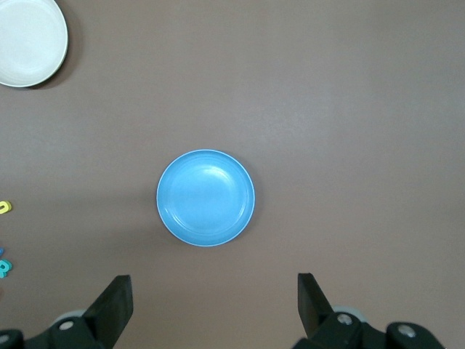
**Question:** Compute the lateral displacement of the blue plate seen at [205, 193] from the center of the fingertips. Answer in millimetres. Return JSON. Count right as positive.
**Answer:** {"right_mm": -44}

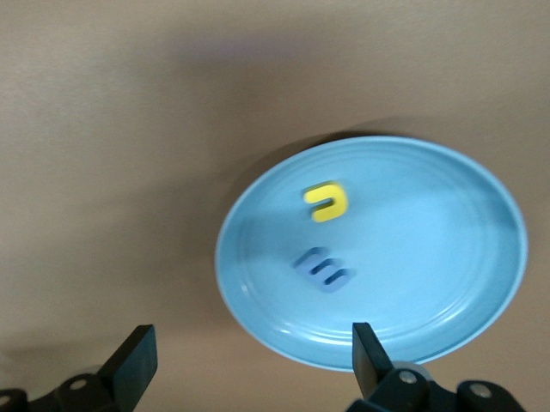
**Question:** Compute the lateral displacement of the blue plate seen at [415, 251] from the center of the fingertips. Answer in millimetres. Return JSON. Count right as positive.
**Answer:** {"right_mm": 107}

